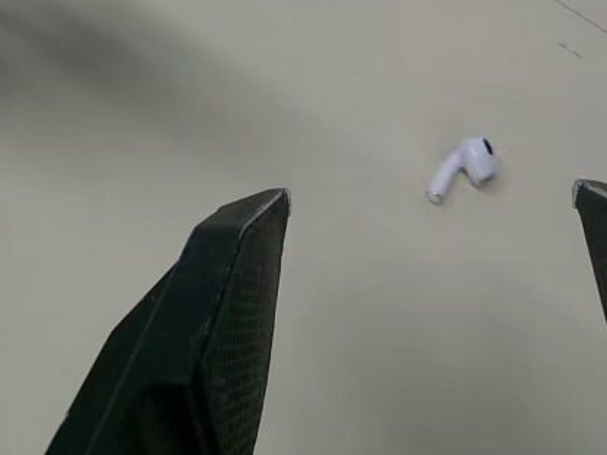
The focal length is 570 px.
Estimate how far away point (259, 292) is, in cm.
8.1
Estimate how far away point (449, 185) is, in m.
0.205
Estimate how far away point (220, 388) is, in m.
0.064
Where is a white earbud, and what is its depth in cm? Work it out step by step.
Position in the image: (475, 159)
Opposite edges: (433, 179), (492, 155)
Apparent span = √((492 - 433)² + (179 - 155)²) = 64 px
True span ≈ 2.4 cm
Depth = focal length · true span / apparent span = 570 · 2.4 / 64 = 21.4 cm
